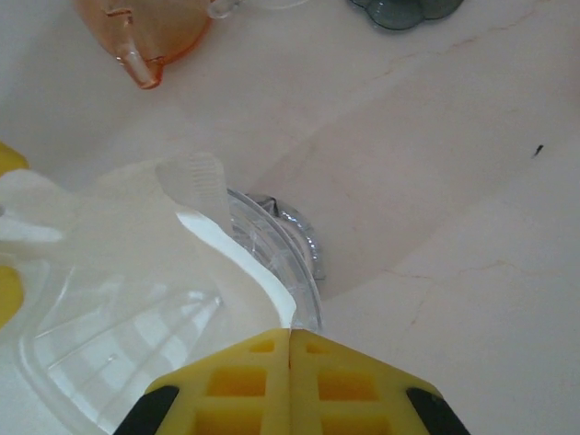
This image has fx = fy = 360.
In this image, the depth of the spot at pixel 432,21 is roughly 269 mm.
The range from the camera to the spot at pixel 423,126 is 271 mm.
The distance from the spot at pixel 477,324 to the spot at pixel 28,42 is 427 mm.
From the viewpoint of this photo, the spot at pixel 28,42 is 301 mm away.
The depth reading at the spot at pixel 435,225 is 270 mm.
